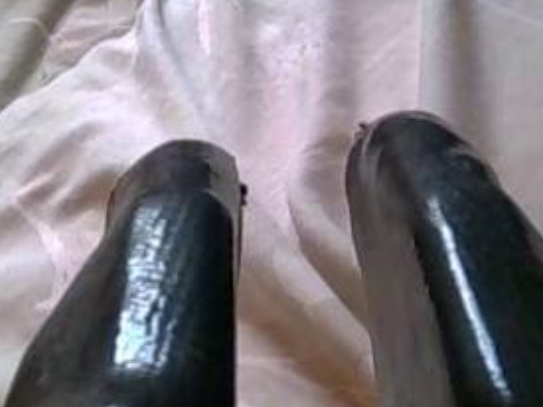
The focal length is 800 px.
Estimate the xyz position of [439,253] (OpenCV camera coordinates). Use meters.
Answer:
(0.015, 0.005, 0.069)

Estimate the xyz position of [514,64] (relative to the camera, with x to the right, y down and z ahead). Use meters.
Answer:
(0.103, -0.058, 0.331)

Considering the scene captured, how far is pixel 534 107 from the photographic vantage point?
31.1 cm

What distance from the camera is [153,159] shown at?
8.9 cm

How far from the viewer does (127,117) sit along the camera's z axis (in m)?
0.349

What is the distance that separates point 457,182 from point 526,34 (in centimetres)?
29.2

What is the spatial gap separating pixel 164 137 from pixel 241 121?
0.112 ft

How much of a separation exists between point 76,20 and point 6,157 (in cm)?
25.4

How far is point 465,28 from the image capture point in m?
0.355

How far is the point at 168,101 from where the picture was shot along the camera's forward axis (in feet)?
1.151

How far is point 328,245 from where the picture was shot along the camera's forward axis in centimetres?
25.8

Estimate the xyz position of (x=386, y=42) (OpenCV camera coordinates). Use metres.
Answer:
(0.052, -0.073, 0.360)

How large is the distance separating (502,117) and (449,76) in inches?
1.37

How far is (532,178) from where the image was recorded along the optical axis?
0.285 meters

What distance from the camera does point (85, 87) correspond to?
38.2 centimetres

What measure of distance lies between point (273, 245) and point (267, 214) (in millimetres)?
29

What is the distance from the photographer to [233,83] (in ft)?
1.174

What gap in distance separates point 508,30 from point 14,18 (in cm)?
39.5
